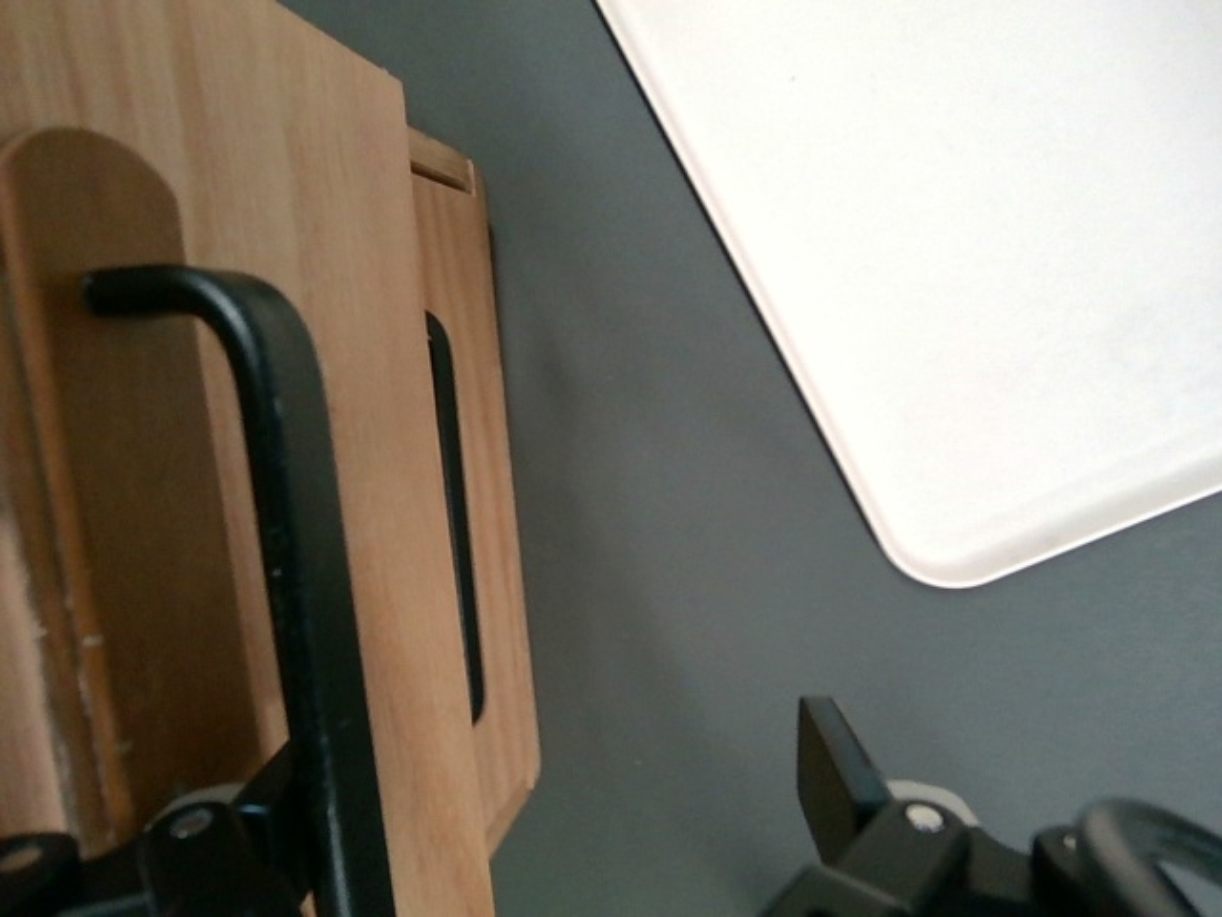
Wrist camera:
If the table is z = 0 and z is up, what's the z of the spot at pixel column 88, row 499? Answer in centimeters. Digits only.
28.3
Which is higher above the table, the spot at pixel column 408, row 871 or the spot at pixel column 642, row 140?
spot at pixel column 408, row 871
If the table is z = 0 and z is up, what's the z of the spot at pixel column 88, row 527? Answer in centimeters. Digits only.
28.4
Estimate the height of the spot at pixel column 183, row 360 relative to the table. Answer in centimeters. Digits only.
25.9
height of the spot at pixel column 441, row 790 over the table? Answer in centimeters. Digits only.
21.0
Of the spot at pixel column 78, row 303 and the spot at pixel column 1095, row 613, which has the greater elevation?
spot at pixel column 78, row 303
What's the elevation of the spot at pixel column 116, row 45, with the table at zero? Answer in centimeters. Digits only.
26.2
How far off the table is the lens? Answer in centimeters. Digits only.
37.3
